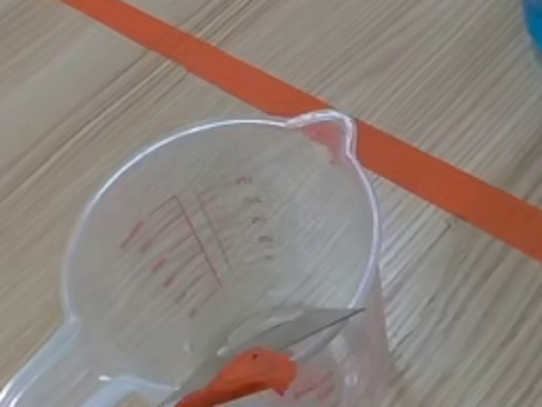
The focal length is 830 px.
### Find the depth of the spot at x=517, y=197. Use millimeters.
327mm

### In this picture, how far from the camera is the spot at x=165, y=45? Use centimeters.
43.6cm

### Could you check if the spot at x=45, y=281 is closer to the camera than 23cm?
no

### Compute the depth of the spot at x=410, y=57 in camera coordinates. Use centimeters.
38.9cm

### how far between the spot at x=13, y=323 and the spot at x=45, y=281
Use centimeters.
2.2cm

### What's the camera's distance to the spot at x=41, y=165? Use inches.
15.8in

